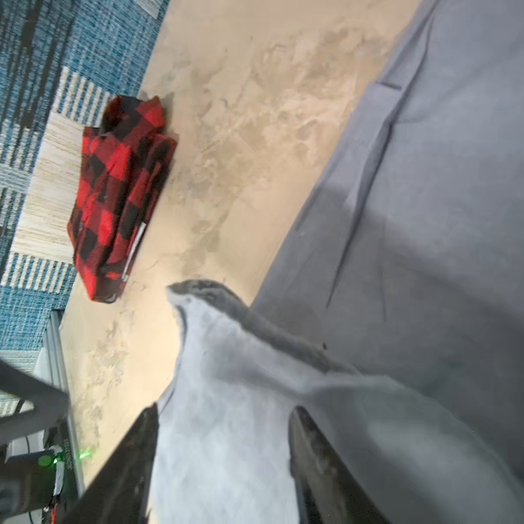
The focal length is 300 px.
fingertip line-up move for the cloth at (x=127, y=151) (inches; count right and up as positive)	(-4.1, 1.5)
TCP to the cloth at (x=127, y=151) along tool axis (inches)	11.4
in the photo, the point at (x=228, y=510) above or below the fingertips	below
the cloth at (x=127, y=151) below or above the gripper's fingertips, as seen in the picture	above
